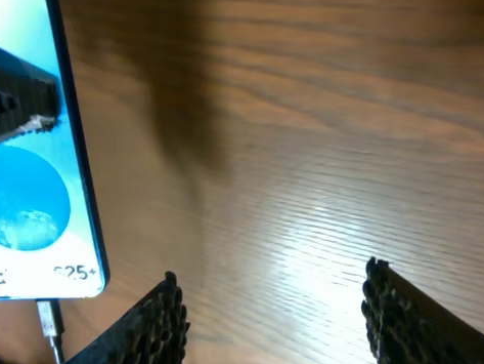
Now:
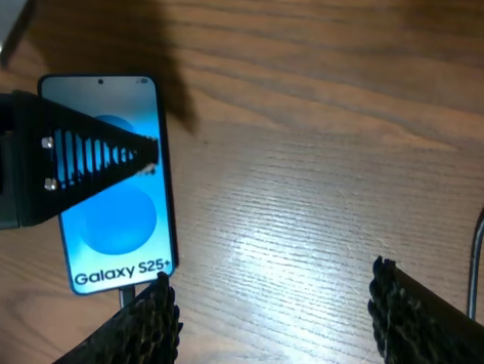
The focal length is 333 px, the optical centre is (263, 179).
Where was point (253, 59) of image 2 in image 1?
[303, 56]
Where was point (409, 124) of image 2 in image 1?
out of view
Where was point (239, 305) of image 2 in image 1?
[283, 320]
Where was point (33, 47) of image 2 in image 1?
[84, 49]
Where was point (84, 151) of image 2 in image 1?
moved
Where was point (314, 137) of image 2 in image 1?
[371, 143]
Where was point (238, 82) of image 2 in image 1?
[287, 81]
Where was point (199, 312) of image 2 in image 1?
[240, 323]
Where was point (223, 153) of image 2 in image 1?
[269, 158]
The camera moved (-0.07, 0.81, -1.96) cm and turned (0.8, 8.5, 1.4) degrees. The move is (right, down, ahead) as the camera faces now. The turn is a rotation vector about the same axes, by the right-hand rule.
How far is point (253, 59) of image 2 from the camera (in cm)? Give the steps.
Same point in image 1: (303, 56)
Lens distortion: small
Without the rotation = (303, 56) rotated by (-0.8, -8.5, -1.4) degrees = (250, 62)
Shift in x = 250 − 253 = -3 px, too small to triangulate
Estimated depth ≈ 22.0 cm
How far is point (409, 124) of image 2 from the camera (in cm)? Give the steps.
Same point in image 1: out of view, so can't triangulate
Estimated depth ≈ 20.2 cm
